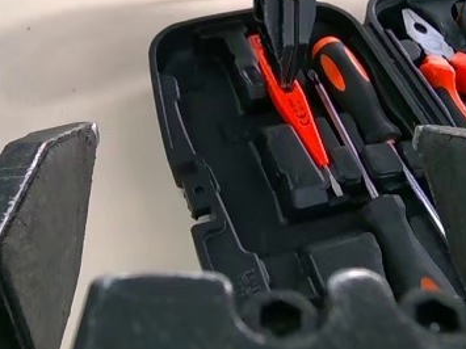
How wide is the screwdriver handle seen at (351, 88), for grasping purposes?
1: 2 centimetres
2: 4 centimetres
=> 1
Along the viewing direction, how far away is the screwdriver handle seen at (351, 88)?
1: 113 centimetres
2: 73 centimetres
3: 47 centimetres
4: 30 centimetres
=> 4
